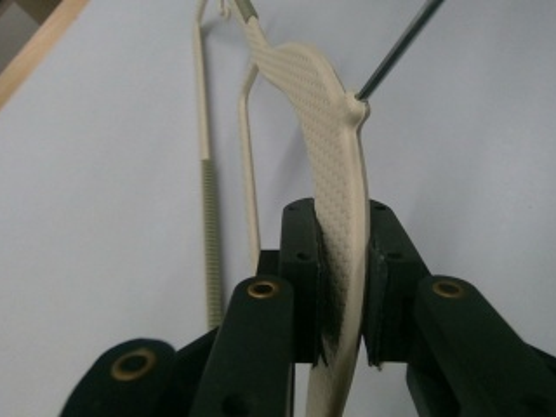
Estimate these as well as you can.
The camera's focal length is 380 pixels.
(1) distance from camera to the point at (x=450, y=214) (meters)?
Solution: 0.160 meters
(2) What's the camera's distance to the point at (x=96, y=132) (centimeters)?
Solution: 27.0 centimeters
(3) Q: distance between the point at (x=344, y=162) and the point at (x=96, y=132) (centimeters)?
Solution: 23.6 centimeters
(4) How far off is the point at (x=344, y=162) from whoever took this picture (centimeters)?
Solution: 8.7 centimeters
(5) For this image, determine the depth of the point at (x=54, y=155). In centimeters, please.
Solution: 27.5 centimeters
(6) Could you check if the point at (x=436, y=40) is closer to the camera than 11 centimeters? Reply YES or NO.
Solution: NO
